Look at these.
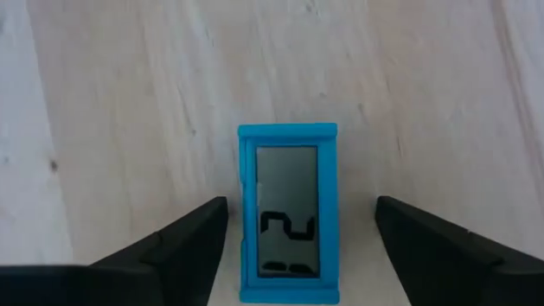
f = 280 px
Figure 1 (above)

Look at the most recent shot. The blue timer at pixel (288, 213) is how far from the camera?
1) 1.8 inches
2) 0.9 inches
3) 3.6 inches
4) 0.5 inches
3
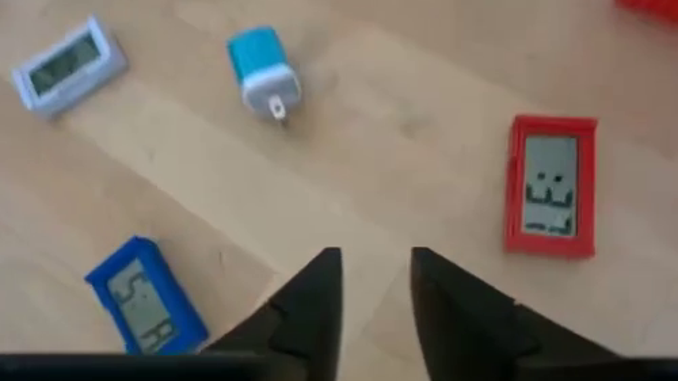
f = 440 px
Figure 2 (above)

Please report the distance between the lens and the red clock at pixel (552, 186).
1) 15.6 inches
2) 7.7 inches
2
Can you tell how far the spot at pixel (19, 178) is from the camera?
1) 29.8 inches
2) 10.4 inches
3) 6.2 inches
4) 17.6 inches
2
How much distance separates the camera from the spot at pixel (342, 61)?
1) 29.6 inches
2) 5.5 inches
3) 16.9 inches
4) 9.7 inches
4
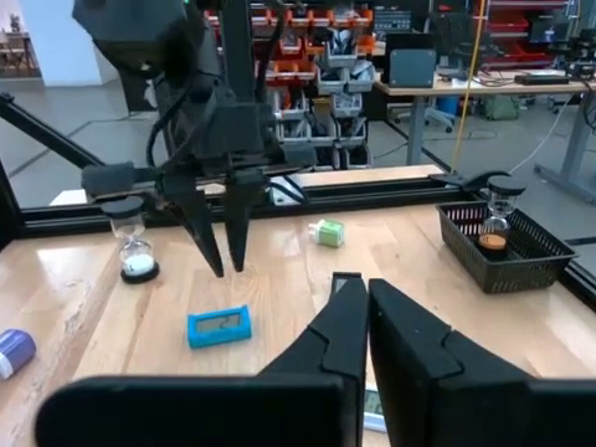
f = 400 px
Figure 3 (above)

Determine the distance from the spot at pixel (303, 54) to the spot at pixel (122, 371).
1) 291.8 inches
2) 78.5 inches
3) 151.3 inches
2
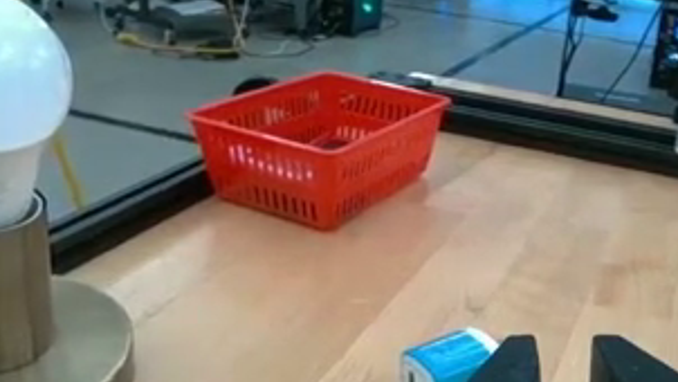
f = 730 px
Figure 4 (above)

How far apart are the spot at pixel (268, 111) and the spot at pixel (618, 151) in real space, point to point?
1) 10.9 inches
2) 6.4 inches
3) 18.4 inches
1
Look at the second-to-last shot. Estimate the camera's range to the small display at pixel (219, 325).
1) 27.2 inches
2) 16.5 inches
2
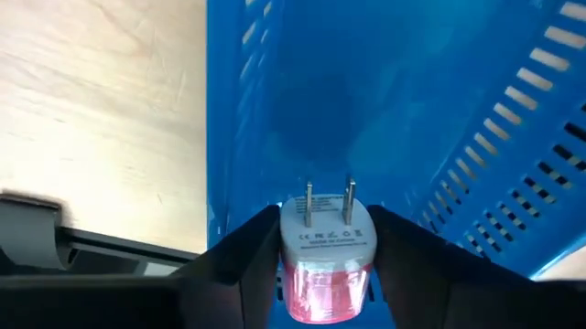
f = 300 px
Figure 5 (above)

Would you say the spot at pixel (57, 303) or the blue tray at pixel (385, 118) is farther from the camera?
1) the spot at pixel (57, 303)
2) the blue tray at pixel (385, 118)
2
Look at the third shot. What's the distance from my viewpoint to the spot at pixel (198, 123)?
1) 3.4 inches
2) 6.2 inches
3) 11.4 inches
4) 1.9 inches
3
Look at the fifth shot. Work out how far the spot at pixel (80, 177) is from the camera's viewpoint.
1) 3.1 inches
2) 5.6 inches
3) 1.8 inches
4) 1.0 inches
2
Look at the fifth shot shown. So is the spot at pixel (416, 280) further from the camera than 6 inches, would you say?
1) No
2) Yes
1
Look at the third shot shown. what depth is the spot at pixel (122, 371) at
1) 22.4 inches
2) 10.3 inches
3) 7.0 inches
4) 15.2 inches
4
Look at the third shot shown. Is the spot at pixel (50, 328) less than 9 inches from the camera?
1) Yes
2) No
2
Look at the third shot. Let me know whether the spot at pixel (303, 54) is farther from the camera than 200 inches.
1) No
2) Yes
1
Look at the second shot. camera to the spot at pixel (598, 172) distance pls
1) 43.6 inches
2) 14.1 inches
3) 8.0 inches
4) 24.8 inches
3
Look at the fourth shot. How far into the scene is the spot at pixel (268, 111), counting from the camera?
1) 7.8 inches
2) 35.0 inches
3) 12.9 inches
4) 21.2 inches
4
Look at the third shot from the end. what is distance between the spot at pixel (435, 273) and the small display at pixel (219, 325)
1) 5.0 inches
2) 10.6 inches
2
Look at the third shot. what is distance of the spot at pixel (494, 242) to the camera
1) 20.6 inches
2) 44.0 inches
1
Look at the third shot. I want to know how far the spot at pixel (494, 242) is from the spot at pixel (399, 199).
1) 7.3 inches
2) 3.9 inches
1
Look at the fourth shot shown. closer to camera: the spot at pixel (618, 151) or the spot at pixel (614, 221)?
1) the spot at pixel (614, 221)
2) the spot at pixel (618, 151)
1
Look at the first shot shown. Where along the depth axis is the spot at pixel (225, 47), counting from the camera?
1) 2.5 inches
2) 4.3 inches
2
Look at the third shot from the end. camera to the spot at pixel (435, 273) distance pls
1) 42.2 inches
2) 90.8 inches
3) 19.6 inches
3
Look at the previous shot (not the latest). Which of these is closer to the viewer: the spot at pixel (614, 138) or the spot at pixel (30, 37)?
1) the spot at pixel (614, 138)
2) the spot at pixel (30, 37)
2
